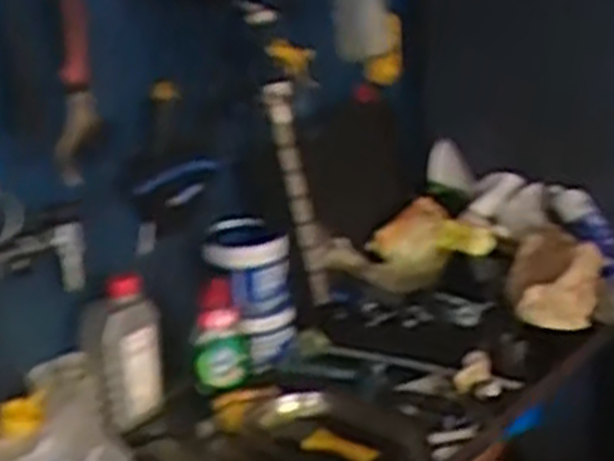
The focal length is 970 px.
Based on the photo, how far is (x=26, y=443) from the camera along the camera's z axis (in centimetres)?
95.4

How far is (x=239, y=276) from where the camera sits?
3.989 feet

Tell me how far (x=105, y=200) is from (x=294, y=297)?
0.29 m

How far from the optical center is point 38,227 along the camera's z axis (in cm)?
104.1

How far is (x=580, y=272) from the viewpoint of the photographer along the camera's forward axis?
1.24 metres

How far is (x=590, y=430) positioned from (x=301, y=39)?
0.71m

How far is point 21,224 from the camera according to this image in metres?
1.02

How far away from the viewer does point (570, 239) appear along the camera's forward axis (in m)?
1.37

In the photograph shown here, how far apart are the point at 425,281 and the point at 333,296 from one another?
19.8cm

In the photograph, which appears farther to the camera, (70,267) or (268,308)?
(268,308)

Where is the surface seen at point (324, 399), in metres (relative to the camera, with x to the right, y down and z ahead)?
(0.020, 0.195, 1.113)

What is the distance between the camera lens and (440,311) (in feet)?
4.04

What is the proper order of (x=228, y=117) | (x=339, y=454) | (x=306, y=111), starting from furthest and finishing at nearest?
1. (x=306, y=111)
2. (x=228, y=117)
3. (x=339, y=454)

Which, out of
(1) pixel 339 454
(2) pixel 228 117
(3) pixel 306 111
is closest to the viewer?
(1) pixel 339 454

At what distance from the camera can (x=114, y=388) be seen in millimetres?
1101

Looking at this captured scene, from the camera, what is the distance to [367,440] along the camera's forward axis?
3.391ft

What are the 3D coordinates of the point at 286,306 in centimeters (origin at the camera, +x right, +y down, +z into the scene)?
(-2.6, 10.0, 127.1)

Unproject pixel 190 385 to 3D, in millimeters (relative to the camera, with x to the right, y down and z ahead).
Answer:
(-141, 187, 1170)

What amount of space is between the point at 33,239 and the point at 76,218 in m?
0.06

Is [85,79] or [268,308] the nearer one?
[85,79]

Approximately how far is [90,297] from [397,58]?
1.989 feet

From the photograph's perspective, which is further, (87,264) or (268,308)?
(268,308)

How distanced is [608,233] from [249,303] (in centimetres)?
53.9
